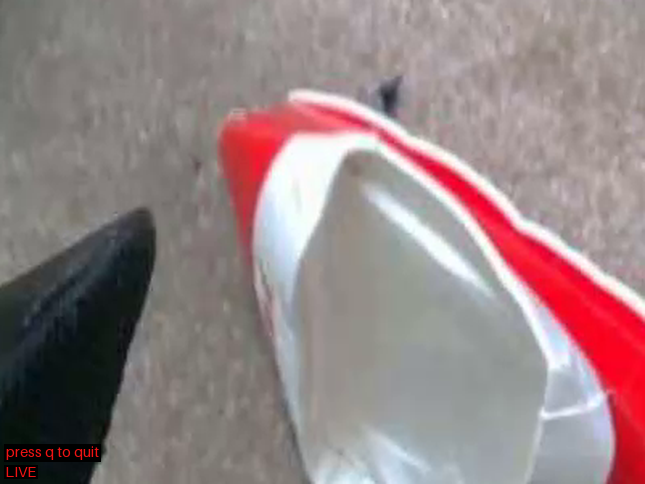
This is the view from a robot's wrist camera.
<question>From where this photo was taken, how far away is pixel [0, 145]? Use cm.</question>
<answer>27.5cm</answer>
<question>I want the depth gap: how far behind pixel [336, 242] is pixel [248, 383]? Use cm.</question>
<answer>5.8cm</answer>
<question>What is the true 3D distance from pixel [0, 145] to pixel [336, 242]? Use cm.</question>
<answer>14.4cm</answer>
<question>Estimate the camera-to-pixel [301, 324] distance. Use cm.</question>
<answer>19.3cm</answer>
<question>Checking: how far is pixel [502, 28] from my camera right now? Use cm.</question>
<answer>27.8cm</answer>
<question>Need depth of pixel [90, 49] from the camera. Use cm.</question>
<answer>28.6cm</answer>
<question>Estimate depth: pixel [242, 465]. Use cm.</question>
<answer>23.3cm</answer>
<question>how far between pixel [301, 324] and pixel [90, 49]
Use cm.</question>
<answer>13.6cm</answer>
